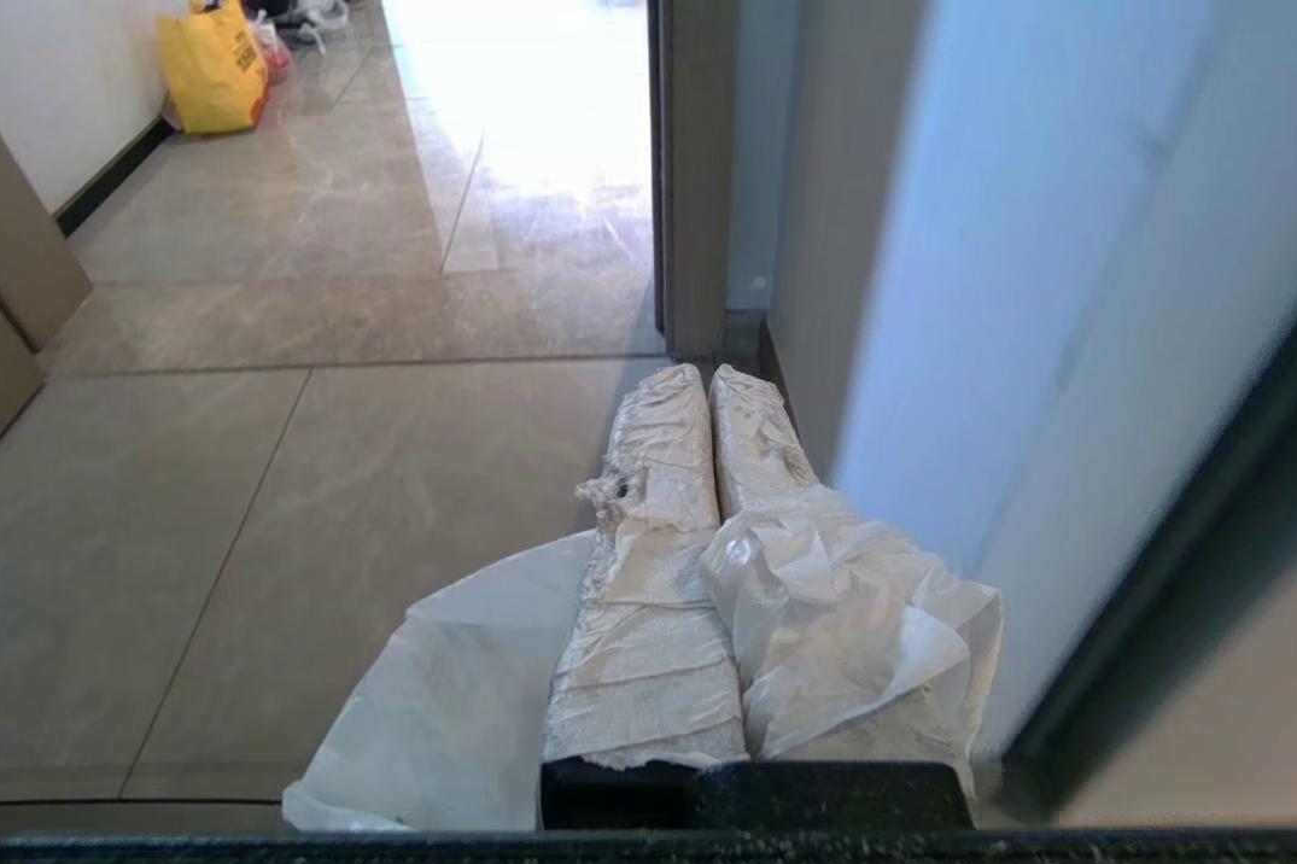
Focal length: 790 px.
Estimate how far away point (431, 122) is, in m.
1.861
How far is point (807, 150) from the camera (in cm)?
86.3
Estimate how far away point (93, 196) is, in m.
1.611
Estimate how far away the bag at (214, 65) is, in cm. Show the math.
Physical span ≈ 22.6 cm
Edges: (165, 79), (260, 53)
Span in the image = √((260 − 165)² + (79 − 53)²) = 98 px
Distance from the camera = focal length × physical span ÷ span in the image = 790 × 22.6 ÷ 98 = 182.2 cm
